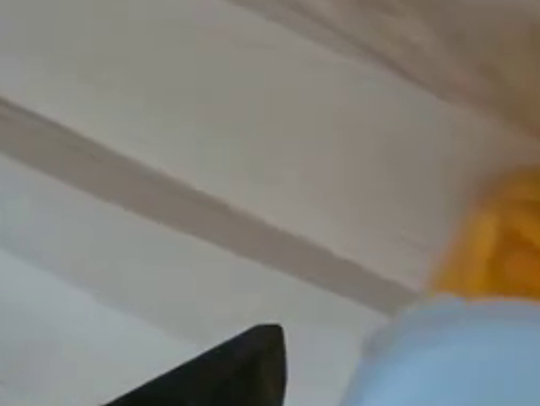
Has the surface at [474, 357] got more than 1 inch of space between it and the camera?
yes
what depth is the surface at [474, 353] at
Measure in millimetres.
79 millimetres
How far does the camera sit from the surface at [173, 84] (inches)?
6.5 inches
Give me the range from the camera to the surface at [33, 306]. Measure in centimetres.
21.1 centimetres
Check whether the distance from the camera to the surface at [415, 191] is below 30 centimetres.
yes
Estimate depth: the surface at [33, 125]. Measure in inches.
7.3 inches
